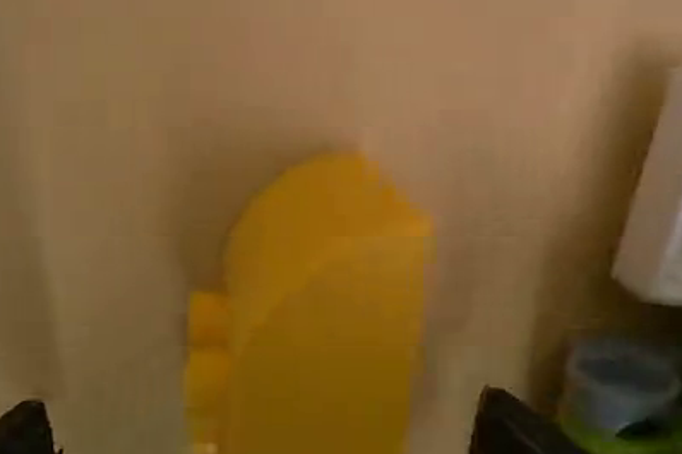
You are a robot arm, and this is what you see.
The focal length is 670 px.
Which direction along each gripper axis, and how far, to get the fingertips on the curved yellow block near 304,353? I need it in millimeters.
Right 4 millimetres, then up 27 millimetres, then back 15 millimetres.
